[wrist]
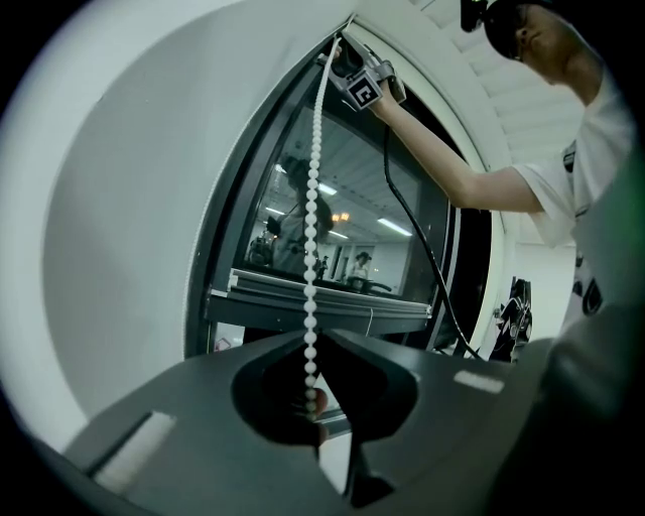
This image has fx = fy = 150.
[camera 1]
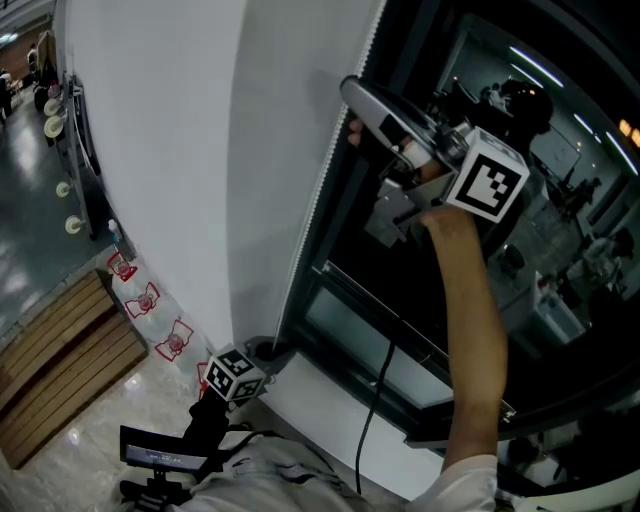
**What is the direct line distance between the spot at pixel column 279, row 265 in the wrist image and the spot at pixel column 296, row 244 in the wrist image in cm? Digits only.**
5.8

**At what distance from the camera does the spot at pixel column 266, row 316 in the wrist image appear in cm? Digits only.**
29.0

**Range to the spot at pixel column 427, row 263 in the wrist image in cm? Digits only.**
52.3

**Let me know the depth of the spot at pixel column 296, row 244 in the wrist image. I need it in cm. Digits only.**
32.5

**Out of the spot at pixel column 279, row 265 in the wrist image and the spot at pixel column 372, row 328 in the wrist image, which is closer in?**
spot at pixel column 279, row 265 in the wrist image

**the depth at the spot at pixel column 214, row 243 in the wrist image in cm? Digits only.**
24.0

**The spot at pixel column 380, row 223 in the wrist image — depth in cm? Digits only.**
42.6

